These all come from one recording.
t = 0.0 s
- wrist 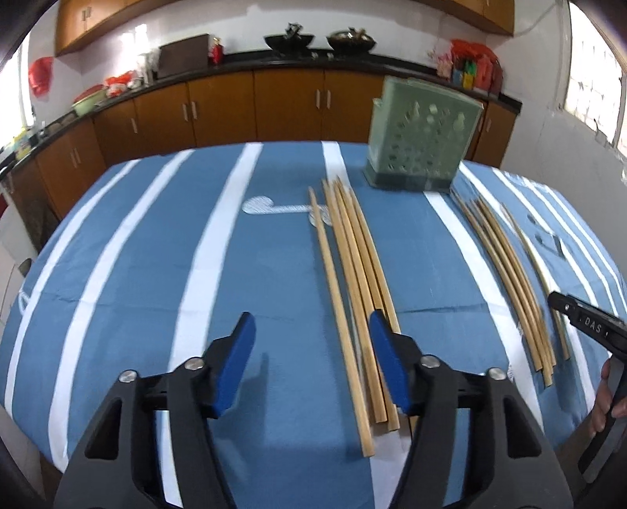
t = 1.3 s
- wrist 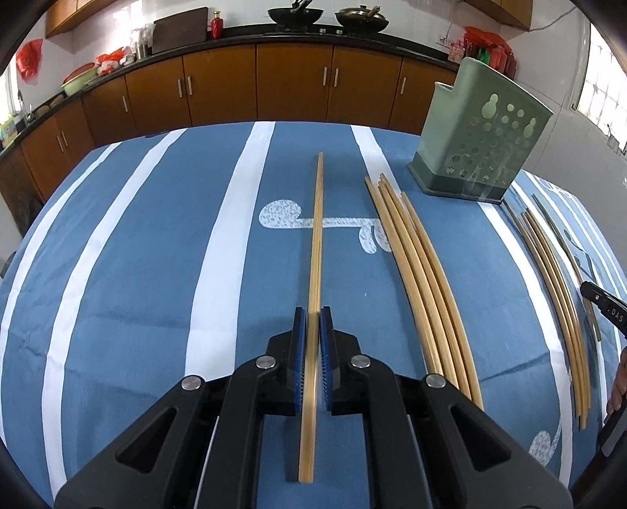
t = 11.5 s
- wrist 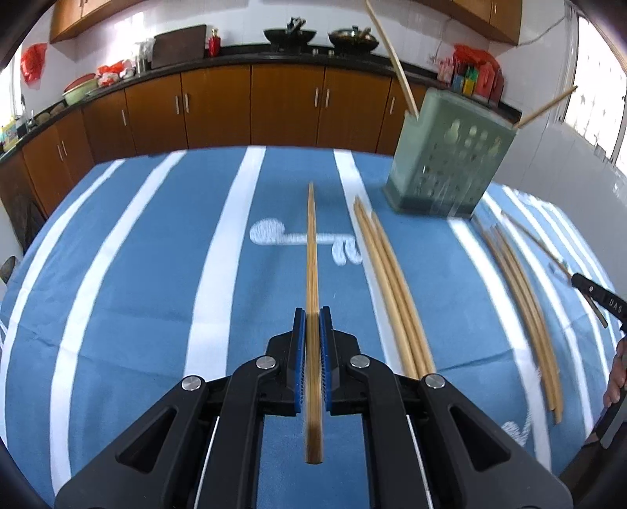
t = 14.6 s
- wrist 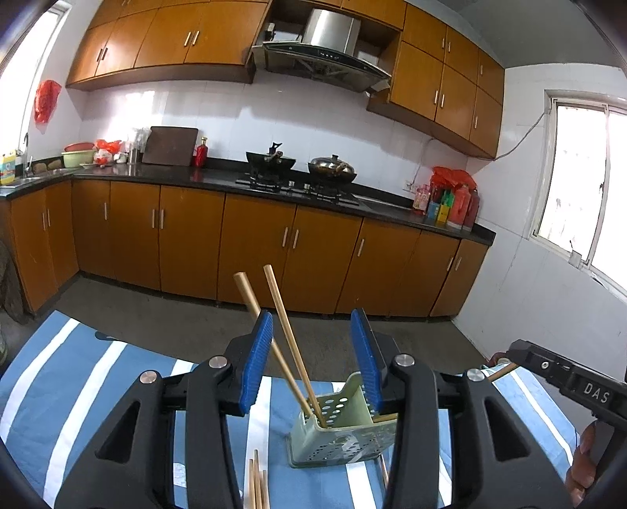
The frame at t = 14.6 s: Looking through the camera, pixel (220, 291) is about 1.385 m away.
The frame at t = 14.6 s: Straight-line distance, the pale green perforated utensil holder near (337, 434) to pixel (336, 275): 1.295 m.
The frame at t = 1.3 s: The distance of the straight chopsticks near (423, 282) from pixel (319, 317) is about 0.074 m.
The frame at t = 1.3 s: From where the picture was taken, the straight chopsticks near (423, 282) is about 0.148 m away.
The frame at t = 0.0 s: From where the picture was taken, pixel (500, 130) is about 1.264 m away.
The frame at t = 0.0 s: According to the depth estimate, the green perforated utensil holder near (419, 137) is 0.244 m from the camera.
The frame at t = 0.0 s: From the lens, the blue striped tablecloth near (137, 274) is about 0.186 m away.
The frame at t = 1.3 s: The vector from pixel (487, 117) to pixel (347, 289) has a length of 0.193 m.
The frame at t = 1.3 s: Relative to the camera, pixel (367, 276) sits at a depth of 0.153 m.
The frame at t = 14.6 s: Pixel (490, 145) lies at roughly 1.464 m from the camera.
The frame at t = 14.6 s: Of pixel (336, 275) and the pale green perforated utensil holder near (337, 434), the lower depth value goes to the pale green perforated utensil holder near (337, 434).
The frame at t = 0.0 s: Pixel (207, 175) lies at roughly 0.310 m from the camera.
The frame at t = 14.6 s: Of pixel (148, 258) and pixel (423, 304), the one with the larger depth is pixel (423, 304).
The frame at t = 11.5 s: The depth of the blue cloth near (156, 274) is 0.173 m.
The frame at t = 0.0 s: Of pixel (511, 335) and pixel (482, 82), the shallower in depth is pixel (511, 335).
